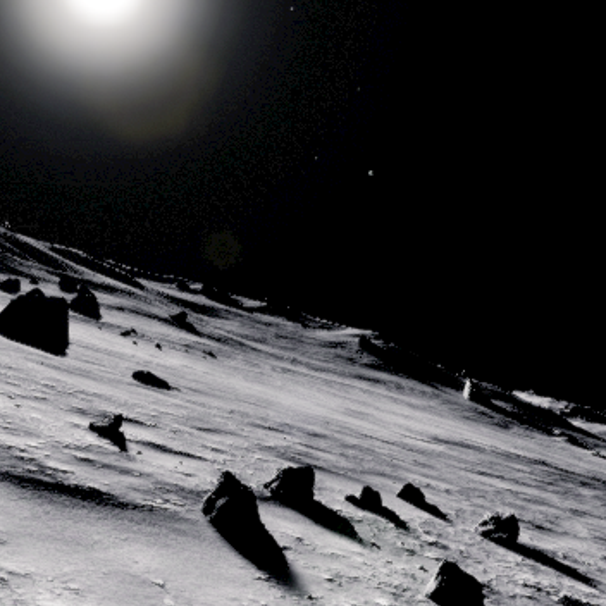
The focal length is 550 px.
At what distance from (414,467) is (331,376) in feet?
146

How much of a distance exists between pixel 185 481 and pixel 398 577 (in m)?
1.52

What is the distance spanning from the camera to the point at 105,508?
2.64 meters

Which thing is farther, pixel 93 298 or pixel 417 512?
pixel 93 298

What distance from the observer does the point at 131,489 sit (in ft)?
10.2

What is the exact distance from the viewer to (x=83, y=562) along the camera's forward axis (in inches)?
78.1

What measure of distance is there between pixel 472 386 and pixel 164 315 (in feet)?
152

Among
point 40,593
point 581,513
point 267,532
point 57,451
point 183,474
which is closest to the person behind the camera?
point 40,593

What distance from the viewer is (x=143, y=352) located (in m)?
19.5

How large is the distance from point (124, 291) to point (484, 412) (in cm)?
4546

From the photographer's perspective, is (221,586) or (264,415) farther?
(264,415)

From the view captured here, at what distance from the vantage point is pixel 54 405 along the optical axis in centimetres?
498

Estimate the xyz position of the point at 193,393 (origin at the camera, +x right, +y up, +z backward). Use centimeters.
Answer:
(-228, -190, -1111)

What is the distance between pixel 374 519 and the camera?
4.57 metres

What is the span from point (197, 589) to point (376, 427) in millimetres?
16418

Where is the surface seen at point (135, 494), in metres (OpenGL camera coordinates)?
(-0.96, -1.11, -3.03)

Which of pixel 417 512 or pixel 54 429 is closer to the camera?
pixel 54 429

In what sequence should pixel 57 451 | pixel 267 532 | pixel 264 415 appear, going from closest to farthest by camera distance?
pixel 267 532 < pixel 57 451 < pixel 264 415

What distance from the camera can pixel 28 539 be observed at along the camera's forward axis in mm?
2015

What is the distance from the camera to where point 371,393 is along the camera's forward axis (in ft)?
132

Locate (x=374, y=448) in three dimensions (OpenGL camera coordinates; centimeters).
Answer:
(147, -314, -1177)

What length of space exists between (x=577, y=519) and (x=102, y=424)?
9.84 m

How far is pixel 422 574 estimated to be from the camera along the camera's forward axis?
3396 mm
